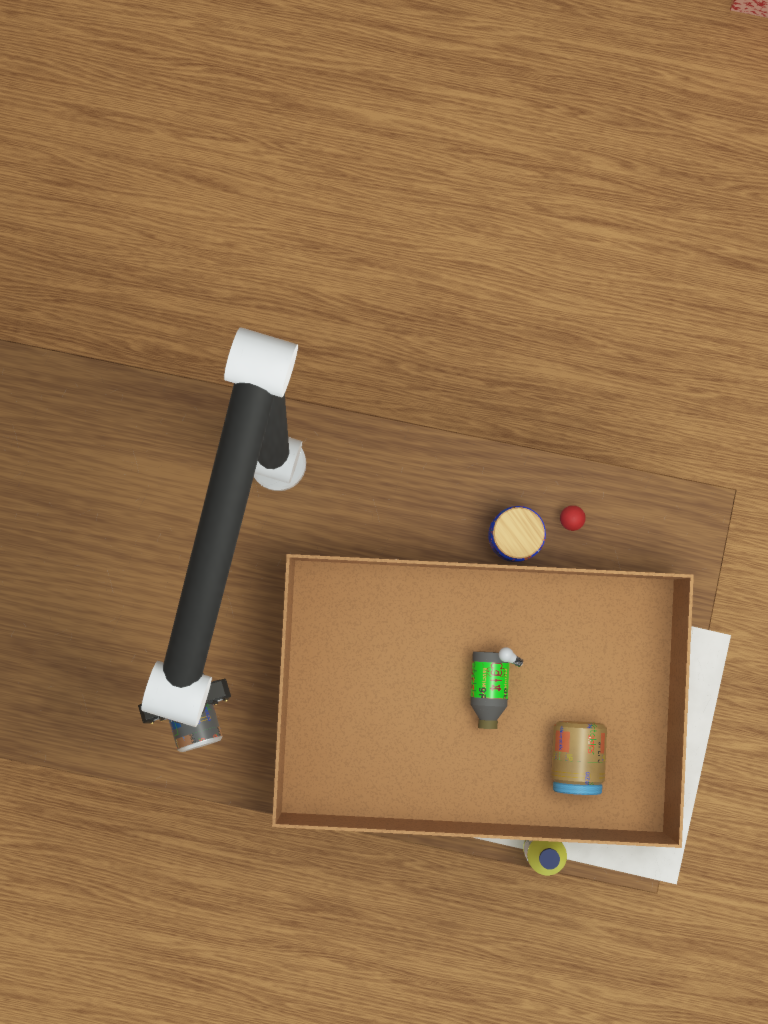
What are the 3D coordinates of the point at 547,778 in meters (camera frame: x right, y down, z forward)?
(0.253, 0.413, 3.022)

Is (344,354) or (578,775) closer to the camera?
(578,775)

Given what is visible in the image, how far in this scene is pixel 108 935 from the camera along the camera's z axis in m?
3.86

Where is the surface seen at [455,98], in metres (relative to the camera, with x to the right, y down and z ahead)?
(0.145, -0.837, 3.947)

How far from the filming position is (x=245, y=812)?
3872mm

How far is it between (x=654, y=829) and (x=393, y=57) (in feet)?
5.71

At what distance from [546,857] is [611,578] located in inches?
17.78

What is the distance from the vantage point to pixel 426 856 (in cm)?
386.7

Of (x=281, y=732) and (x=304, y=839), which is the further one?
(x=304, y=839)

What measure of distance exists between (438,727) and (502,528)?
332 millimetres

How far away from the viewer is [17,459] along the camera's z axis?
305.5cm

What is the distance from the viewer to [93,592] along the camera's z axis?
304.3cm

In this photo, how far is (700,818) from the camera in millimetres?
3870

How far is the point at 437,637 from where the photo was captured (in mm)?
3034

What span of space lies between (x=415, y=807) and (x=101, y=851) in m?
1.07

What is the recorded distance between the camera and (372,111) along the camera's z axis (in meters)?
3.95

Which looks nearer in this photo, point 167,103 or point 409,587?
point 409,587
